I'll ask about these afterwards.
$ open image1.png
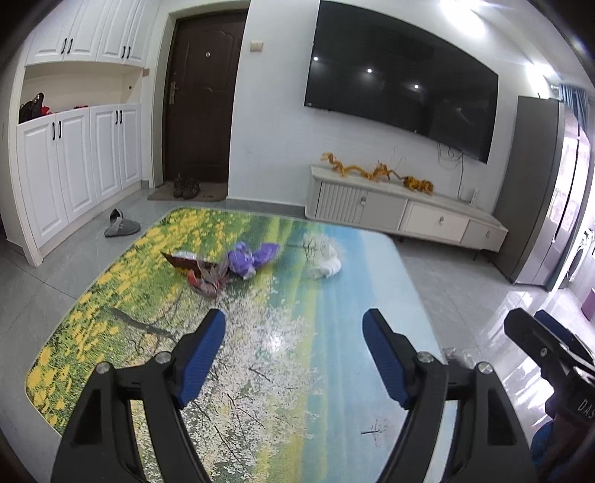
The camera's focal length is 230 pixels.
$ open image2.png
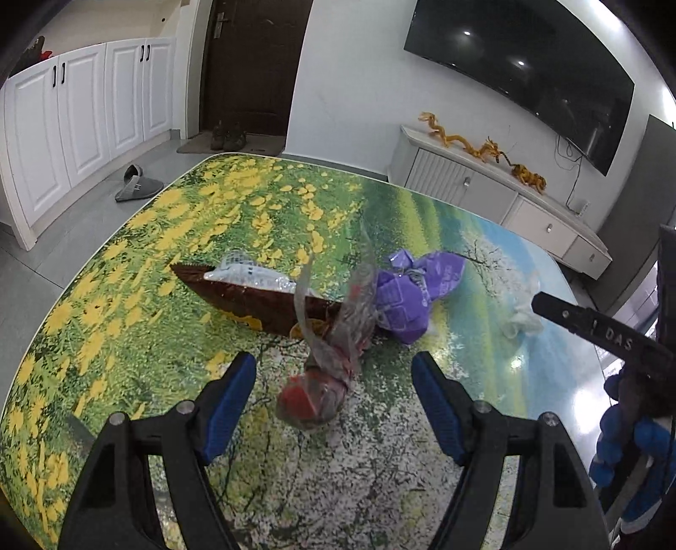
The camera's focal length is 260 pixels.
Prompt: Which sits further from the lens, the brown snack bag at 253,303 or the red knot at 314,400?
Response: brown snack bag

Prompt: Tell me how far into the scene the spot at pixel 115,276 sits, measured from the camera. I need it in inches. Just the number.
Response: 6.1

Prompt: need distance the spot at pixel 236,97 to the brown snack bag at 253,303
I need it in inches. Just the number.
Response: 87.5

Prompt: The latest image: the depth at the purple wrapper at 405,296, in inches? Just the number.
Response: 5.6

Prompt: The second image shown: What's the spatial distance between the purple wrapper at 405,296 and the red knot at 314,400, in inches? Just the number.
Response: 3.1

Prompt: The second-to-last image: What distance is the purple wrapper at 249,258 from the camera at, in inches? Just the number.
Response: 14.1

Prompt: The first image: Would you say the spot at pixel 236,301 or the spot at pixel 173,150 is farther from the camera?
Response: spot at pixel 173,150

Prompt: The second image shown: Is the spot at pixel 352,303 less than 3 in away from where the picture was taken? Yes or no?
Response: no

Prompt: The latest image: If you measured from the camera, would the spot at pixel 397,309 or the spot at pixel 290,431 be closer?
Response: spot at pixel 290,431

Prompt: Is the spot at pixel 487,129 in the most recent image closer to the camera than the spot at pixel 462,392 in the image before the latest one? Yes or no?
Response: no

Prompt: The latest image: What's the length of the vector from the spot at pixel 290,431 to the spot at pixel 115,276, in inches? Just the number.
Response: 7.1

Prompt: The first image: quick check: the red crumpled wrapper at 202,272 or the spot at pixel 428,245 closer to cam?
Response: red crumpled wrapper at 202,272

